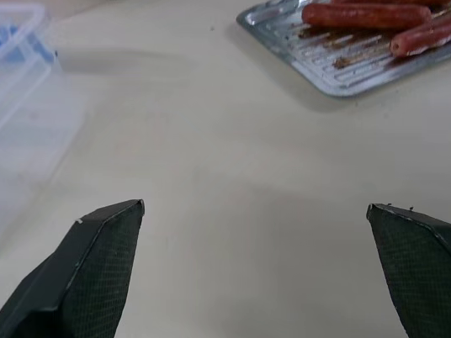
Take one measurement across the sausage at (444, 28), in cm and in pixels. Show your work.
True span: about 1.7 cm
Opposite edges: (440, 17), (449, 40)
Span in pixels = sqrt((449 - 440)^2 + (40 - 17)^2) = 25 px
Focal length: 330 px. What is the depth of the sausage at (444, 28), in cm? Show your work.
Distance from the camera = focal length * true span / span in pixels = 330 * 1.7 / 25 = 22.4 cm
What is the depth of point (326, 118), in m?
0.194
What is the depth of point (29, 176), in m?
0.199
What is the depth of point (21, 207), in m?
0.184
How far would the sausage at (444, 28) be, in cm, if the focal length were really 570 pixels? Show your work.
Distance from the camera = focal length * true span / span in pixels = 570 * 1.7 / 25 = 38.8 cm
